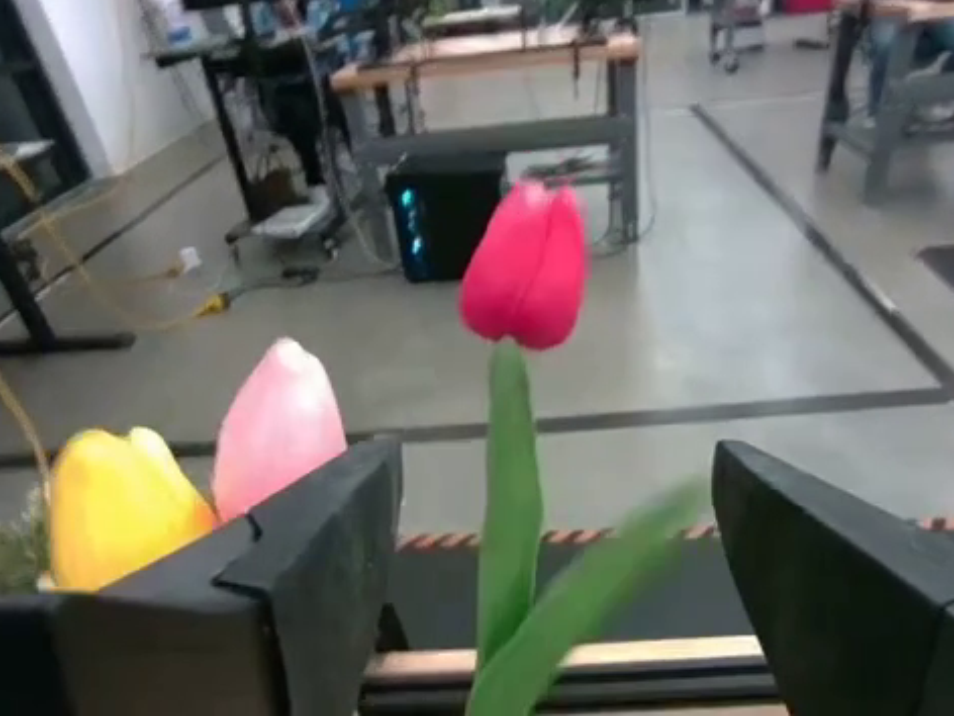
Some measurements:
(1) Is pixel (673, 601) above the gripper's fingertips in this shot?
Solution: no
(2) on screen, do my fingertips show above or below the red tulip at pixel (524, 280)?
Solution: below
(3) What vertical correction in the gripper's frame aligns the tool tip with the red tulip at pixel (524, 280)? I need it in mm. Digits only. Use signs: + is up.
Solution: 21
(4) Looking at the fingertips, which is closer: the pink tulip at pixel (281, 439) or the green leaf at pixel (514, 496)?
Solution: green leaf
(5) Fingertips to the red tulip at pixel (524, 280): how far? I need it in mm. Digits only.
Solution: 55
